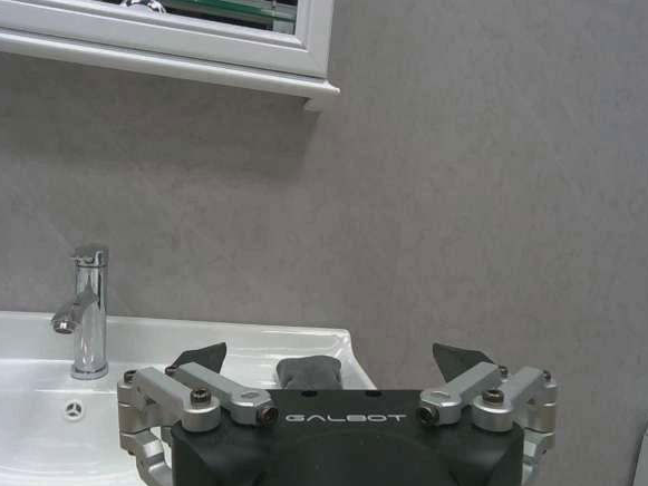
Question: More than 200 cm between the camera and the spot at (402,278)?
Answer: no

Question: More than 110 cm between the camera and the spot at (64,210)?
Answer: no

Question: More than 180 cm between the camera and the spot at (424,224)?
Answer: no

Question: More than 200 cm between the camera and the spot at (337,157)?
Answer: no

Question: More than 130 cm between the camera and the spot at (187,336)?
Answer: no

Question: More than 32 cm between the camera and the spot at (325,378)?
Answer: yes

